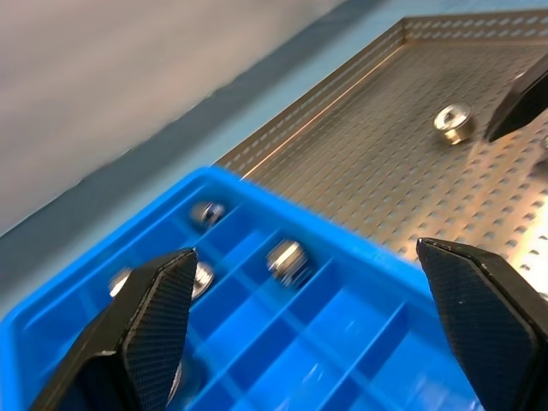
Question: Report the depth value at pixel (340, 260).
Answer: 22.6 cm

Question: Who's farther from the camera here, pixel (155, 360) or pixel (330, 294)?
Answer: pixel (330, 294)

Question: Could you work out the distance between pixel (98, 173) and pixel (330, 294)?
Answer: 47.6 cm

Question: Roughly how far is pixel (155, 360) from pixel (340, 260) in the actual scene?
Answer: 17.0 cm

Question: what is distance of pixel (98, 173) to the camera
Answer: 56.3 cm

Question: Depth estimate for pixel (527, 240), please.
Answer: 24.5 cm

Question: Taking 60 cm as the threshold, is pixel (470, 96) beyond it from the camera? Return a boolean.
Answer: false

